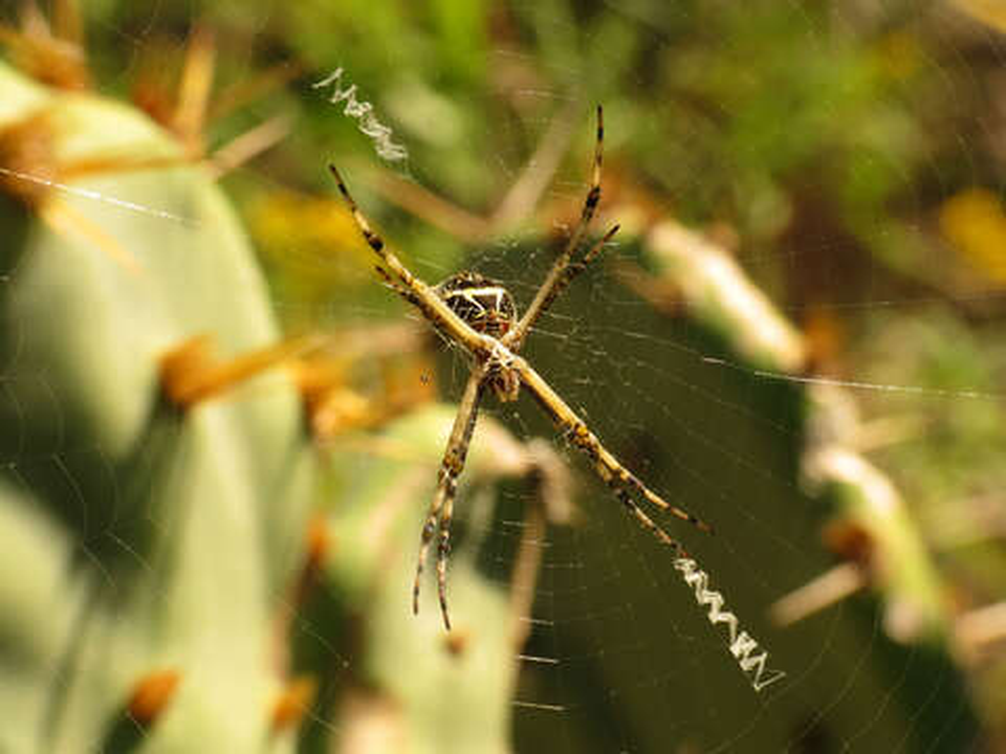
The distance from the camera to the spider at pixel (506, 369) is 5.9 inches.
